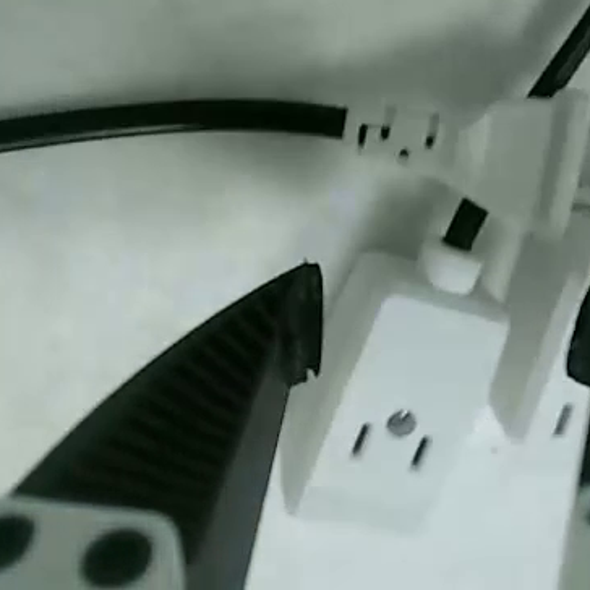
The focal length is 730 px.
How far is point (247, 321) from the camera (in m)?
0.113
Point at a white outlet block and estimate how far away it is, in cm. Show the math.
Location: (381, 423)
Opposite edges: (337, 519), (440, 290)
Span in the image = √((440 - 337)² + (519 - 290)²) = 251 px
Real span ≈ 4.9 cm
Depth = focal length · real span / span in the image = 730 · 4.9 / 251 = 14.3 cm
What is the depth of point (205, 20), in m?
0.124
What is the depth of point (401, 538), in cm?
17.0
